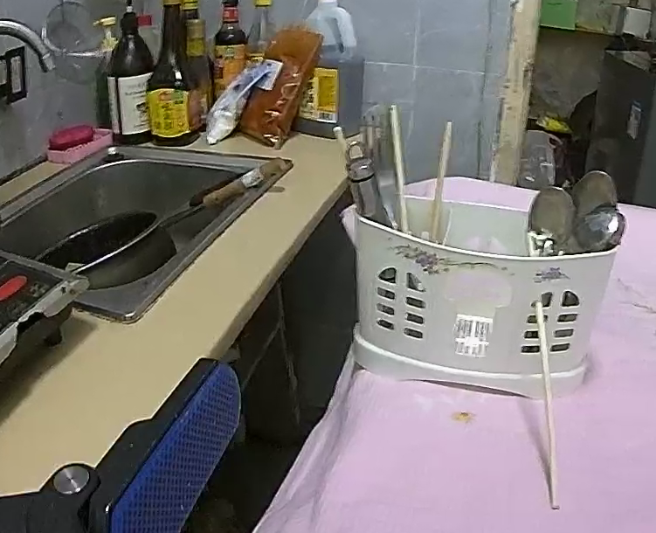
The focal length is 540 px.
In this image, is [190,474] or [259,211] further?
[259,211]

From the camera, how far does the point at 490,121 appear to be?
0.912m

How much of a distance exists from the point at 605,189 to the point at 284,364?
0.873 metres

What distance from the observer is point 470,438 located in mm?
349

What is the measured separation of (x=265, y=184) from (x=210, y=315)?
0.938 ft

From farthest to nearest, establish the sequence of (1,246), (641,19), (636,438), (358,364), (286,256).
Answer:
(641,19), (1,246), (286,256), (358,364), (636,438)

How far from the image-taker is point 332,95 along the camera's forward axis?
34.16 inches

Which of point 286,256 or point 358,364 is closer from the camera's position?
point 358,364

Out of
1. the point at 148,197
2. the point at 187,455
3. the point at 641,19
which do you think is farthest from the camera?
the point at 641,19

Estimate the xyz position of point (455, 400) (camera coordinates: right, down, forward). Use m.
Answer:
(0.091, 0.100, 0.382)

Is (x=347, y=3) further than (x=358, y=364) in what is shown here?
Yes

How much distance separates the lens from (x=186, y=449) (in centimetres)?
9.4

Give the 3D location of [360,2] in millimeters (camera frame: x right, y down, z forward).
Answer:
(40, -465, 875)

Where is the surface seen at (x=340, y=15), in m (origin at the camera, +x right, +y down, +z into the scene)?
(0.005, -0.414, 0.829)

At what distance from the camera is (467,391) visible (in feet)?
1.273

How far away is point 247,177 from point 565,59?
5.857 feet

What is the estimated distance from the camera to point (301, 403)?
1259 mm

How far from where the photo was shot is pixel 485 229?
40.1 cm

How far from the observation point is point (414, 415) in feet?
1.219

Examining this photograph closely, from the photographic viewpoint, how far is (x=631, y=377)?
15.15 inches

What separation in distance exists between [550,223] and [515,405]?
13.9 cm

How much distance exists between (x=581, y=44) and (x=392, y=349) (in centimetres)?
200.8

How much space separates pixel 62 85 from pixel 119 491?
95.2 centimetres
